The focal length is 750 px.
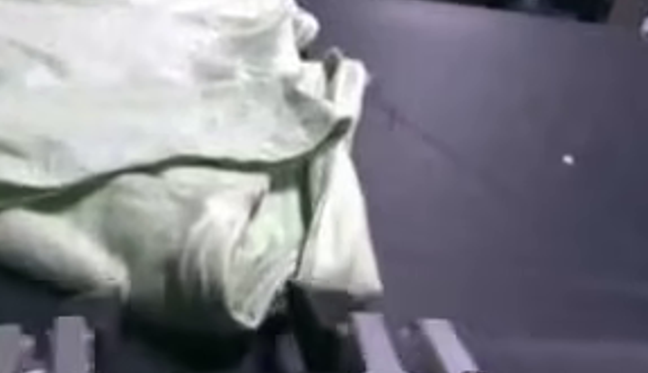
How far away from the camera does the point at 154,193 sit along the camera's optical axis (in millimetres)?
274

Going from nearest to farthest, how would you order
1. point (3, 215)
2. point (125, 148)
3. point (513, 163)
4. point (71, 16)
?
1. point (3, 215)
2. point (125, 148)
3. point (513, 163)
4. point (71, 16)

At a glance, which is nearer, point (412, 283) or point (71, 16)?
point (412, 283)

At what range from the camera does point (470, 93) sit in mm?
447

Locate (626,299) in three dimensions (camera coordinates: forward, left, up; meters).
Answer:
(0.304, -0.108, -0.041)

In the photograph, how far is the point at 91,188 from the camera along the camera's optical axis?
27.7cm

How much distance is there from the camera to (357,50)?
0.478 meters

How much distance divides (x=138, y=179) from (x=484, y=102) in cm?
22.9

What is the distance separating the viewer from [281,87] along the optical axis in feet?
1.223

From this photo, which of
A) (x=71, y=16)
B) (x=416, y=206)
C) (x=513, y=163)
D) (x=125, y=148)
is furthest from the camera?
(x=71, y=16)

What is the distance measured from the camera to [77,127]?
0.308 meters

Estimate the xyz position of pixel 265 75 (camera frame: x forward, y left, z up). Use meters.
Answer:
(0.386, 0.031, 0.057)

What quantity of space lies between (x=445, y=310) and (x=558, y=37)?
337 millimetres

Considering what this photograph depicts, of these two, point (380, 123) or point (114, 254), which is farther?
point (380, 123)

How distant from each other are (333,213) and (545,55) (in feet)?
0.948

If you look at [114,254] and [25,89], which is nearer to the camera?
[114,254]

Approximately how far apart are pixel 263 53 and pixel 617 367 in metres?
0.238

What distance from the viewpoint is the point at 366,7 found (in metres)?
0.557

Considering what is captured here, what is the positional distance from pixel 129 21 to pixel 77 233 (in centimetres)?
22.6

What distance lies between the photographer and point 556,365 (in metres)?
0.266

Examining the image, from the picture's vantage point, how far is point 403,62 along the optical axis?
47.4cm

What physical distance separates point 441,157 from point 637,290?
0.104 meters

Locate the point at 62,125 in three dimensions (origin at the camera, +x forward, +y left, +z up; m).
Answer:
(0.308, 0.113, 0.026)
